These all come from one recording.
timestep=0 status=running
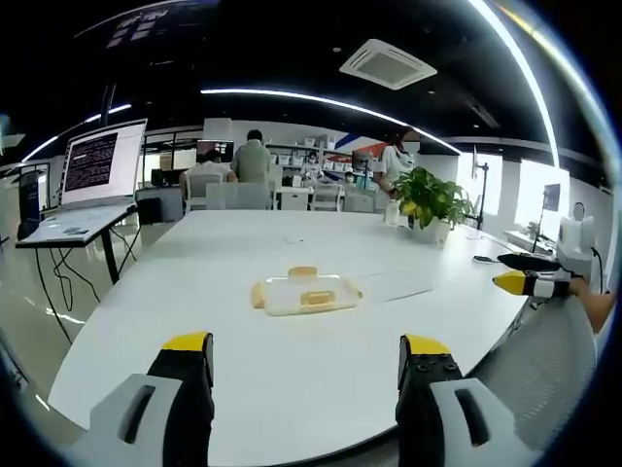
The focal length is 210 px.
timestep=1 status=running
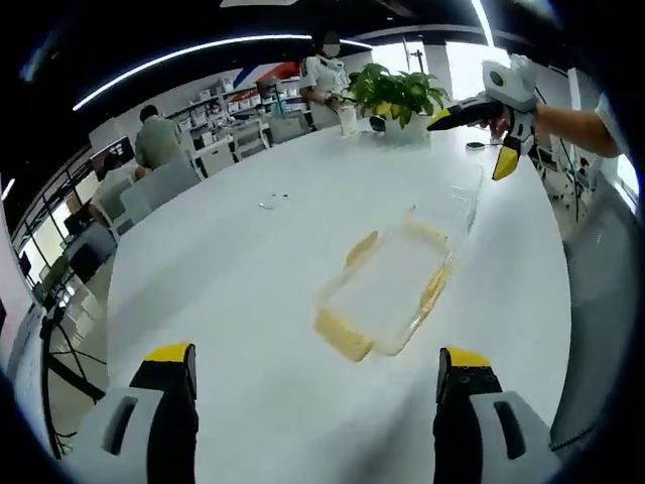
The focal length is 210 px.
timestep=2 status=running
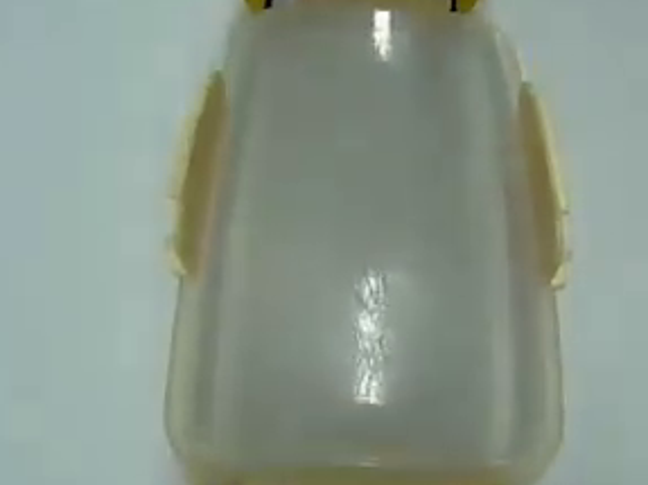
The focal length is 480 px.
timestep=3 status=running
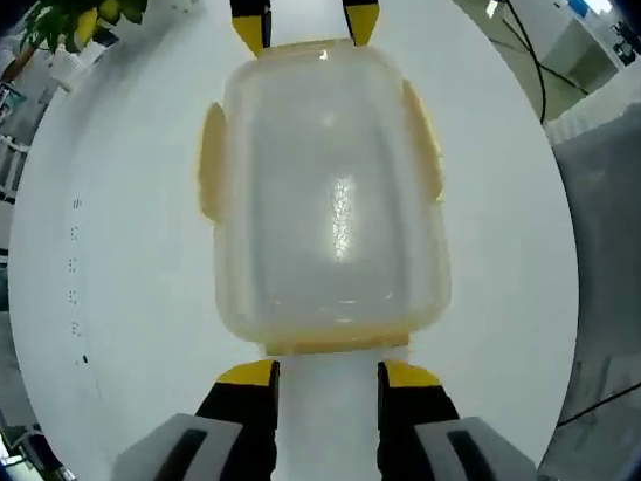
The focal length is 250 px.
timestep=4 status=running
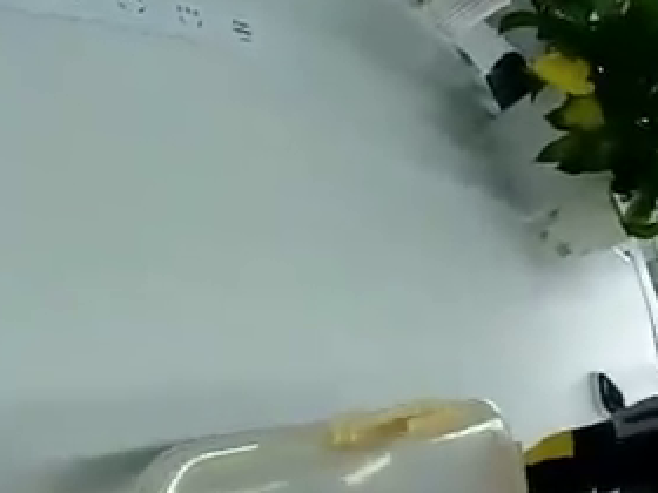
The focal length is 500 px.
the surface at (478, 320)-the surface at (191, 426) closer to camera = The surface at (191, 426)
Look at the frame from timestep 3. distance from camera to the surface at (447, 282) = 17 centimetres
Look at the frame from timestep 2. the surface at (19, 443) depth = 13 centimetres
